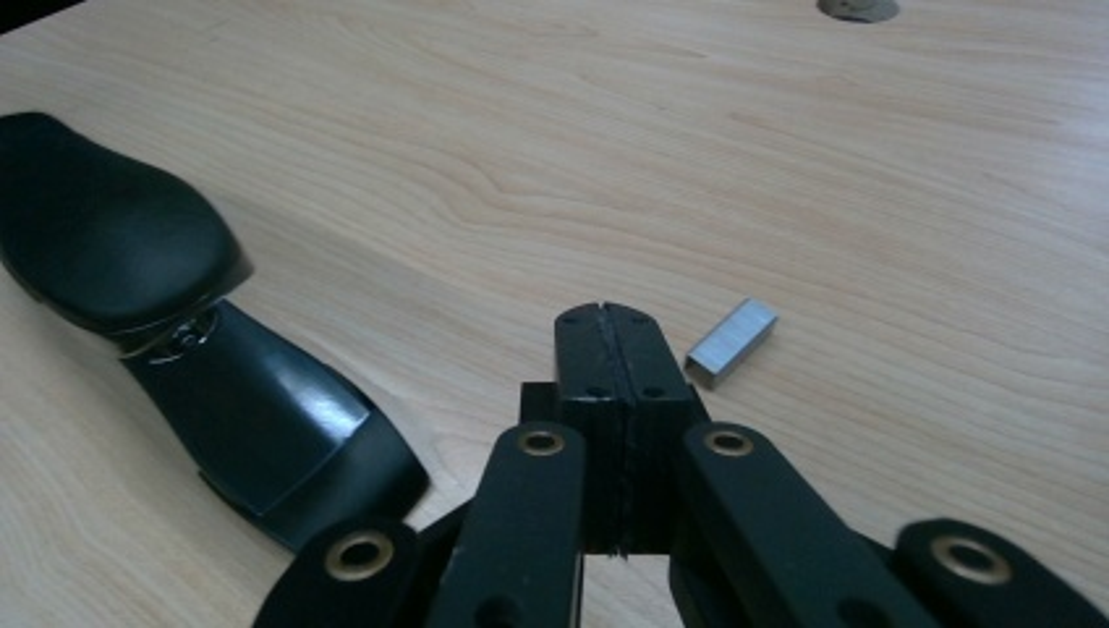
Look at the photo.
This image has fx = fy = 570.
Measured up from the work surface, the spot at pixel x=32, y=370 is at 0.0 centimetres.
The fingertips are 7.5 centimetres off the work surface.
